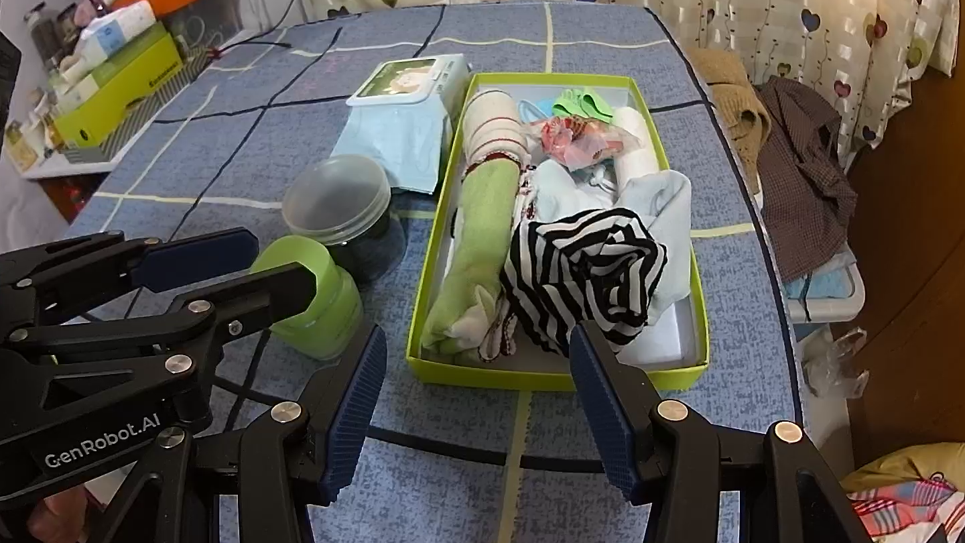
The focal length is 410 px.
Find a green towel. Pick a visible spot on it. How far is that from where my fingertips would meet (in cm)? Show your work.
Where the fingertips would meet: pixel (478, 337), depth ≈ 12.9 cm
Green towel: pixel (463, 311), depth ≈ 19.2 cm
Ahead = object depth - fingertip depth = 19.2 - 12.9 = 6.3 cm
Right of the fingertips ≈ -0.7 cm
Down from the fingertips ≈ 0.5 cm
Total distance = √(ahead² + right² + down²) = √(6.3² + (-0.7)² + 0.5²) = 6.4 cm
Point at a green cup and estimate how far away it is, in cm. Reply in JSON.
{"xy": [317, 332], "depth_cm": 20.8}
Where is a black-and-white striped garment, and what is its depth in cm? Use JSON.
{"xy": [594, 265], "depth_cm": 18.7}
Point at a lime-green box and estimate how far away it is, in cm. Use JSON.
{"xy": [619, 90], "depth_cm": 36.4}
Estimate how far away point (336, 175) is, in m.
0.259
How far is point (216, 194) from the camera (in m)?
0.352
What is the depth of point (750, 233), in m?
0.245
